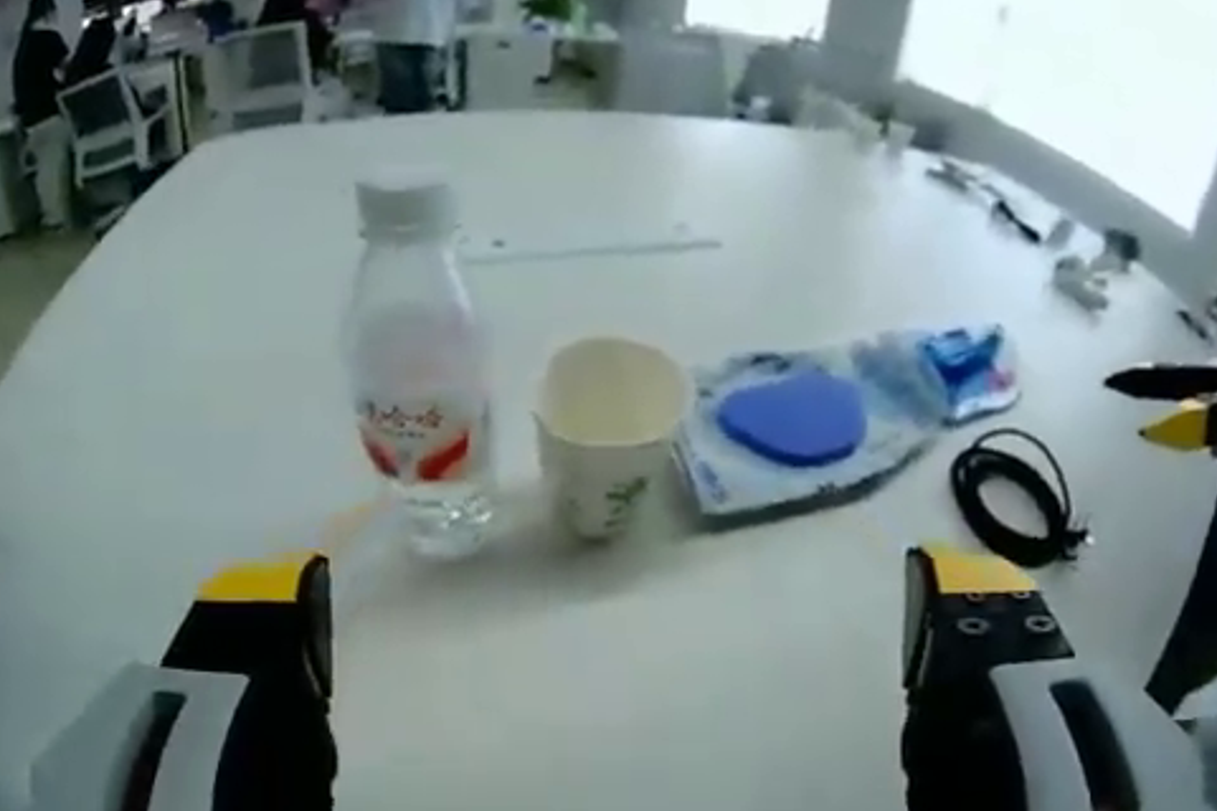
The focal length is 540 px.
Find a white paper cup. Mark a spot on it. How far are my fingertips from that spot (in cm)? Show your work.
Where the fingertips would meet: at (588, 539), depth ≈ 12.4 cm
White paper cup: at (612, 401), depth ≈ 24.9 cm
Ahead = object depth - fingertip depth = 24.9 - 12.4 = 12.5 cm
Right of the fingertips ≈ 0.9 cm
Down from the fingertips ≈ -1.8 cm
Straight-line distance = √(ahead² + right² + down²) = √(12.5² + 0.9² + (-1.8)²) = 12.7 cm
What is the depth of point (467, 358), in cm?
17.8
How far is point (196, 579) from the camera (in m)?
0.192
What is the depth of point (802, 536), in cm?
26.6
